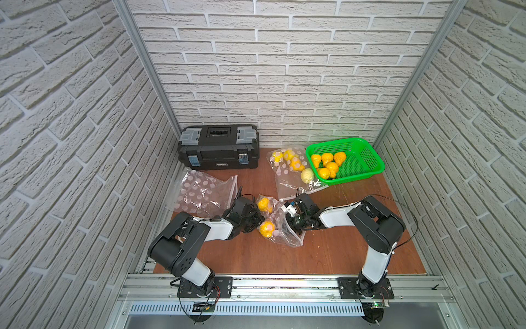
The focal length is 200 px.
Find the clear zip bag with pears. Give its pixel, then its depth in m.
(288, 163), 1.077 m
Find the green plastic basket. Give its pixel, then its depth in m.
(350, 159), 1.164 m
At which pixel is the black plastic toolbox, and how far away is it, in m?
(213, 147), 0.988 m
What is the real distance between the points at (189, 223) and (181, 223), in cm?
3.1
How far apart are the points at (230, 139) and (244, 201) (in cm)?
39.6
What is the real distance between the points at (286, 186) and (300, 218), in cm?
25.1
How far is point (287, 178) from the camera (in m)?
1.074
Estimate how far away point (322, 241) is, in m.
0.871
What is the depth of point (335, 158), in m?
1.126
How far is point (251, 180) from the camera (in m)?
1.079
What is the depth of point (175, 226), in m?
0.489
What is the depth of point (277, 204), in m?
0.949
